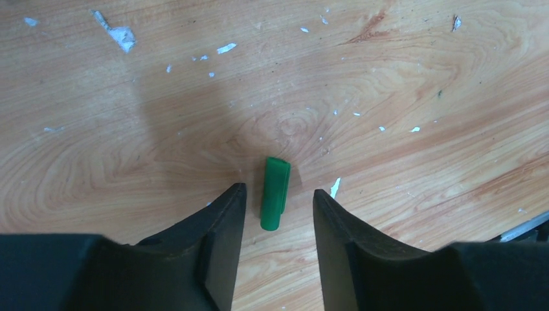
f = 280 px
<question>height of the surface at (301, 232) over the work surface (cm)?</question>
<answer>0.0</answer>
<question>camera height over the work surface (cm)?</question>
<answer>13.3</answer>
